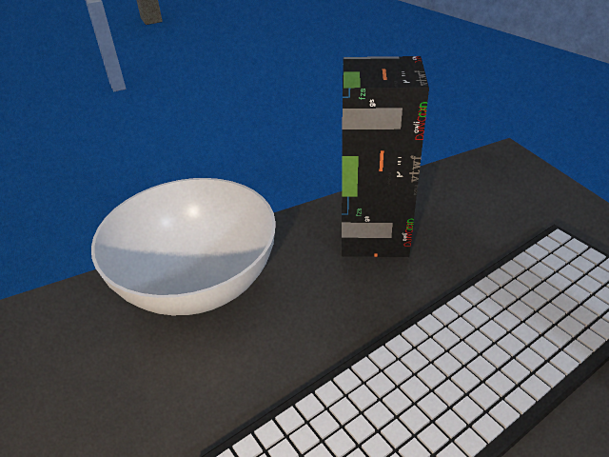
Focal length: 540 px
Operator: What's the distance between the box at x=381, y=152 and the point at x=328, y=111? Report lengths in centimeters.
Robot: 205.4cm.
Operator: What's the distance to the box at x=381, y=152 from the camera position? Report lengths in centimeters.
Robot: 48.3cm.
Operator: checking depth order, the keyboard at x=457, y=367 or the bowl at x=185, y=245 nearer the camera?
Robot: The keyboard.
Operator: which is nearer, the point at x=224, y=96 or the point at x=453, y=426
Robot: The point at x=453, y=426.
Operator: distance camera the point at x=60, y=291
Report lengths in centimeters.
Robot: 54.7cm.
